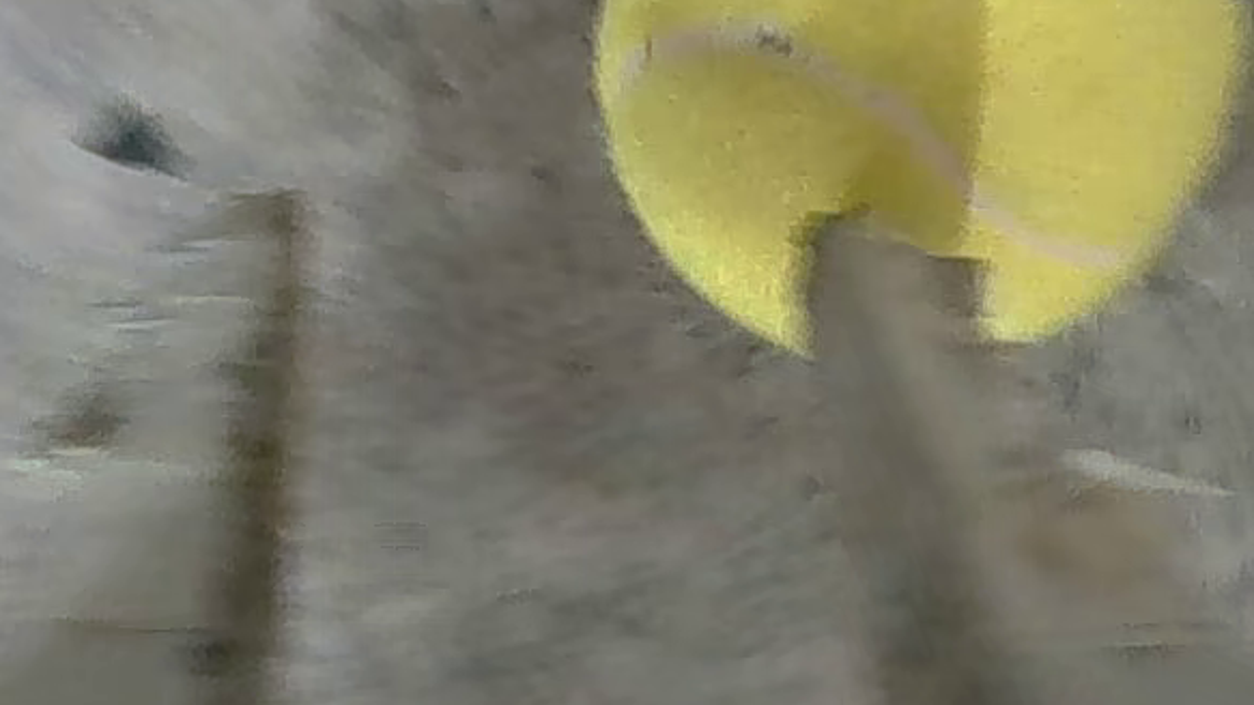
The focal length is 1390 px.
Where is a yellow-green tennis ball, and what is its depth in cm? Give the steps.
Pixel: (919, 5)
Opposite edges: (597, 58), (1248, 27)
Apparent span = √((1248 - 597)² + (58 - 27)²) = 652 px
Actual span ≈ 6.5 cm
Depth = focal length · actual span / apparent span = 1390 · 6.5 / 652 = 13.9 cm
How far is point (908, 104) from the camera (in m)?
0.136
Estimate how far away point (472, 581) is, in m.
0.257
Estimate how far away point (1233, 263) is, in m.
0.182
